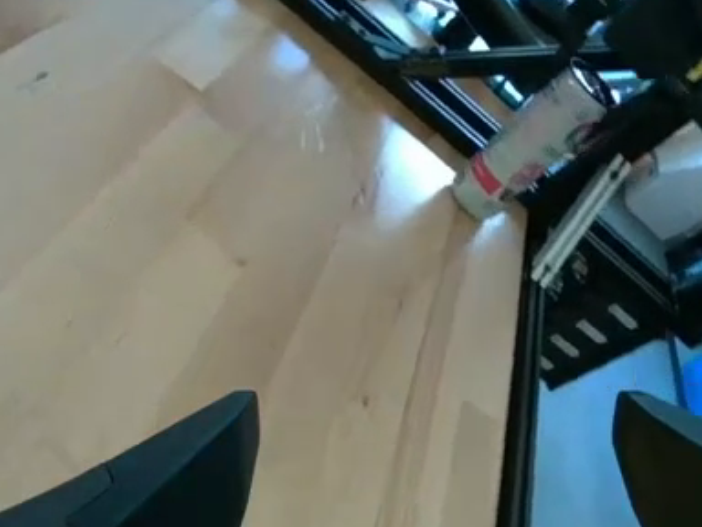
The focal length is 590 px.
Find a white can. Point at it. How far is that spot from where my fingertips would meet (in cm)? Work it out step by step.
Where the fingertips would meet: at (433, 415), depth: about 11.0 cm
White can: at (542, 139), depth: about 52.2 cm
Ahead = object depth - fingertip depth = 52.2 - 11.0 = 41.2 cm
Right of the fingertips: about 13.5 cm
Down from the fingertips: about -17.1 cm
Distance = sqrt(ahead^2 + right^2 + down^2) = sqrt(41.2^2 + 13.5^2 + (-17.1)^2) = 46.6 cm
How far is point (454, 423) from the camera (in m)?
0.432
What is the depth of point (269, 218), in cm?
41.8
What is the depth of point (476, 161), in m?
0.564
